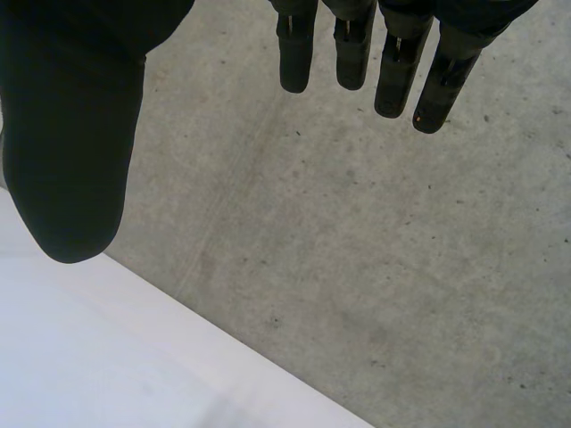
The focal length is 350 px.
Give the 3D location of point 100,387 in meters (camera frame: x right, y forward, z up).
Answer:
(-0.235, 0.450, -0.228)

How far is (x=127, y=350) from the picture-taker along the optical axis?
0.535 metres

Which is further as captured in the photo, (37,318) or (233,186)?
(233,186)

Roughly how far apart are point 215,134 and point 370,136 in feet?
1.023

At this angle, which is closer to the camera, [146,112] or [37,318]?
[37,318]

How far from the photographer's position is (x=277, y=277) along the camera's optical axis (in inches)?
27.66

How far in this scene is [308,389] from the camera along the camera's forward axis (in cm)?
67.5

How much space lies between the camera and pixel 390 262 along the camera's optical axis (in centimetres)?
65.5

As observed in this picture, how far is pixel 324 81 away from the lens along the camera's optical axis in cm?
67.7

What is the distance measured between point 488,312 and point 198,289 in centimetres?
55.6

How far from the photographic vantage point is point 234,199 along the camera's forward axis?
72.0 centimetres

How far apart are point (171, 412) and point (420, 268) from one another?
46.9cm

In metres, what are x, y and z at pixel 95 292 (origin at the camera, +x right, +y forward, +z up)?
(-0.341, 0.638, -0.148)

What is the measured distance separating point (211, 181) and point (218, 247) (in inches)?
5.42

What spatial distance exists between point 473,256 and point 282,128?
42.5 centimetres

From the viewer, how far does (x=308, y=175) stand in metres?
0.686

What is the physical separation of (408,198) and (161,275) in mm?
532

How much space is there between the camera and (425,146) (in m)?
0.638

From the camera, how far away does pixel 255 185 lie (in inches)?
27.93

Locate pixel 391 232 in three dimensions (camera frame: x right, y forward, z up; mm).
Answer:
(203, 654, -39)
